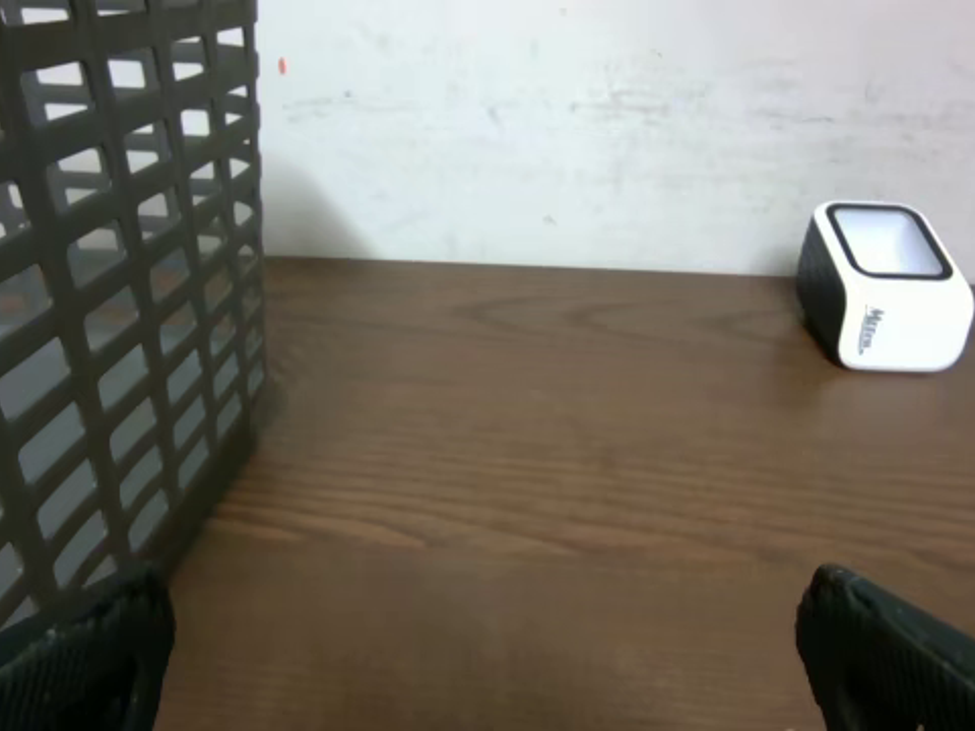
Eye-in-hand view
Would getting the grey basket located at (82, 490) to the small white barcode scanner involve moving it closer to the camera or farther from the camera? Answer: Farther.
Seen in the photo, is the small white barcode scanner positioned left or right of the grey basket located at (82, 490)? Answer: Right.
